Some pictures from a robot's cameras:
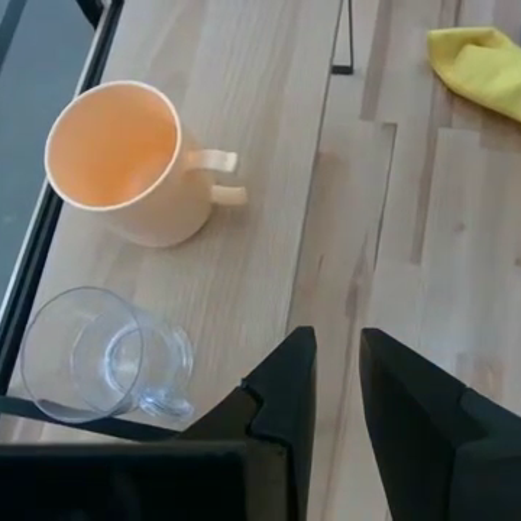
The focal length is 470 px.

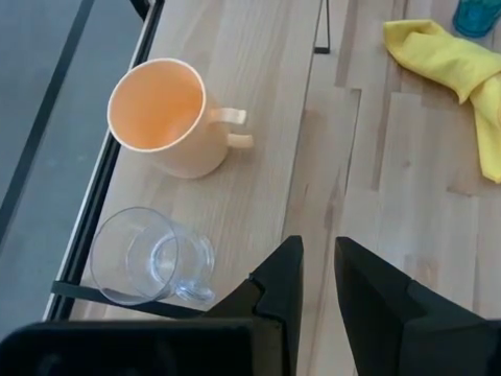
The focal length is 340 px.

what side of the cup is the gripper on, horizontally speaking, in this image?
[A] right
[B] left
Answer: A
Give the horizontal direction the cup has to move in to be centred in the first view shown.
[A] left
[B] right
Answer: B
